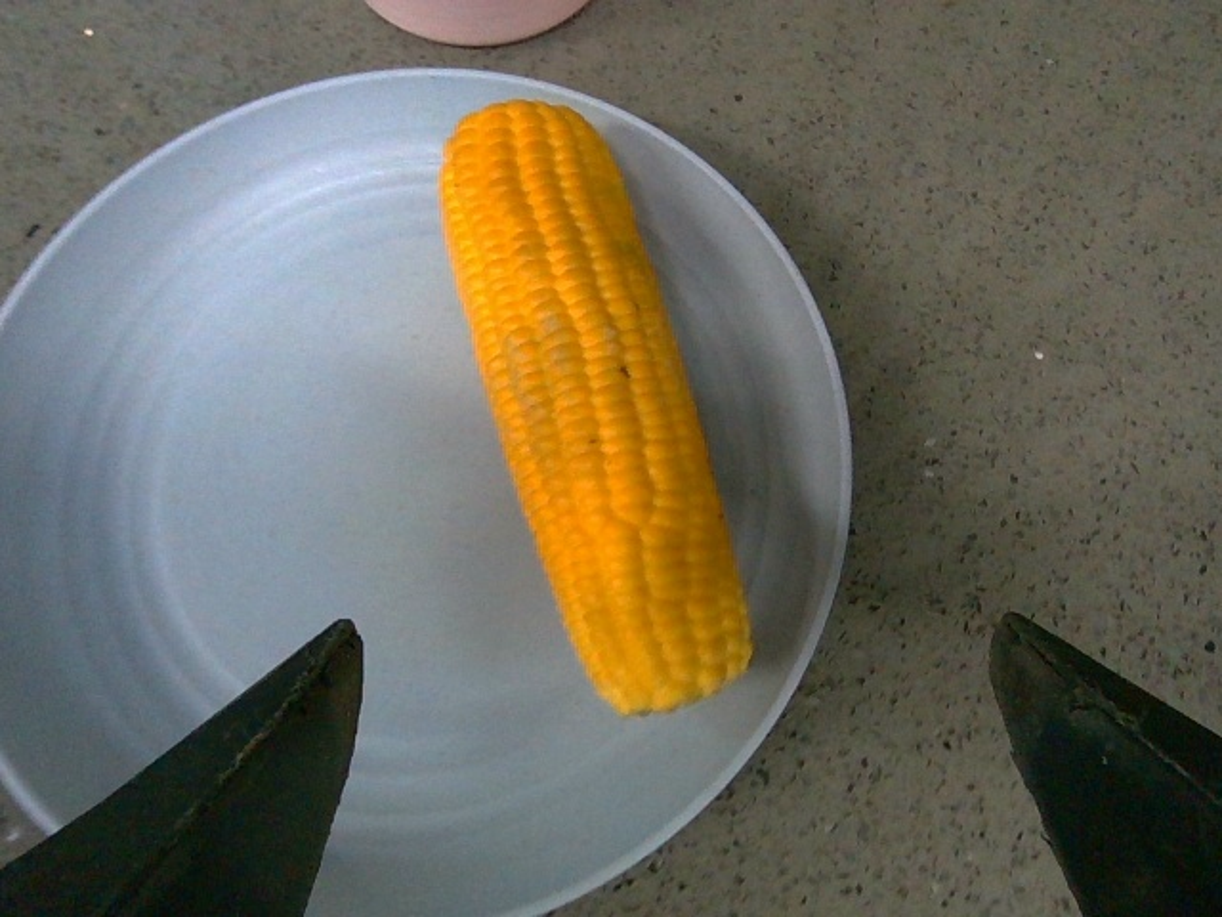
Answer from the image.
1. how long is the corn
roughly 15.1 centimeters
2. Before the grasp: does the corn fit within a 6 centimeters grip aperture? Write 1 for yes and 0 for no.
1
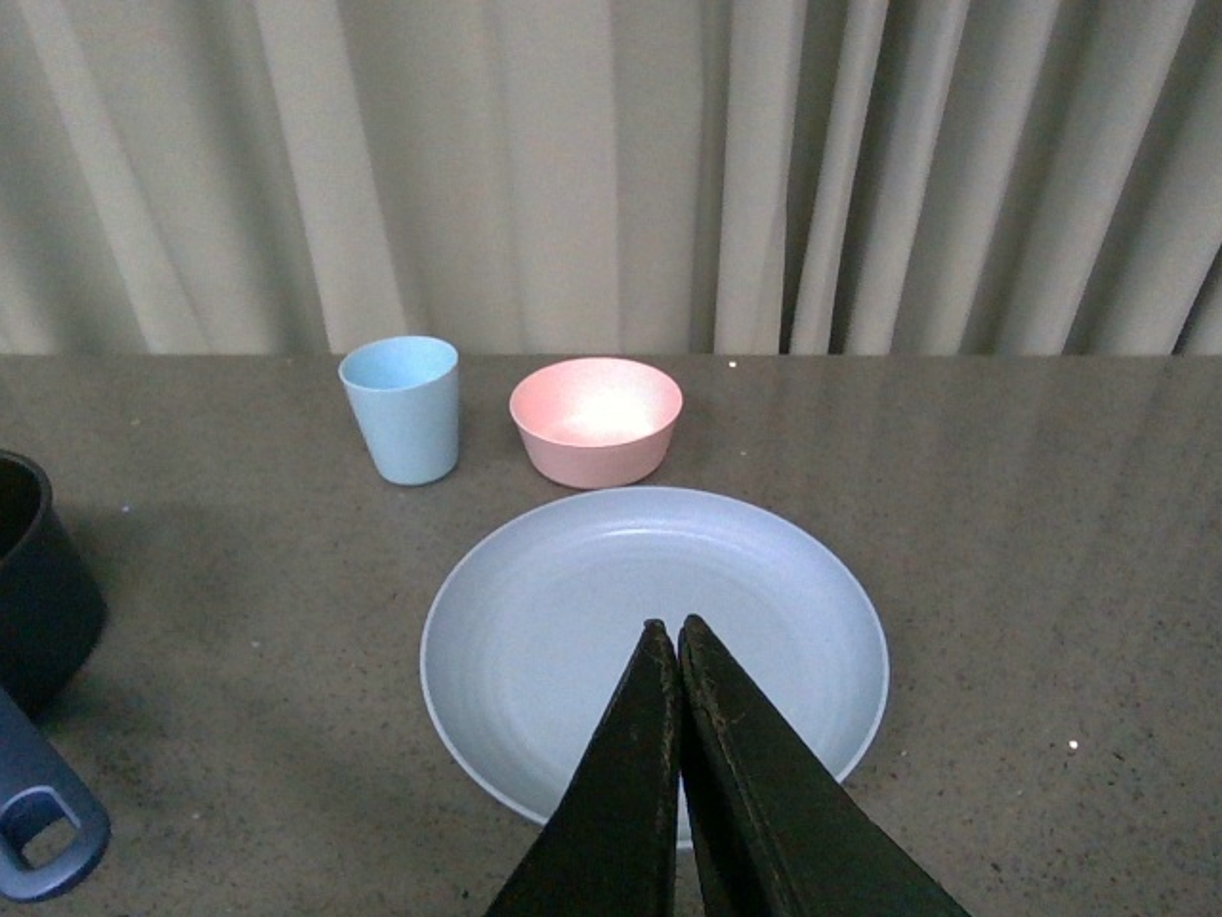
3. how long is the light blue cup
roughly 10.5 centimeters
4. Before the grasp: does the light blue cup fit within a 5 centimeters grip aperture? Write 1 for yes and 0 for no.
0
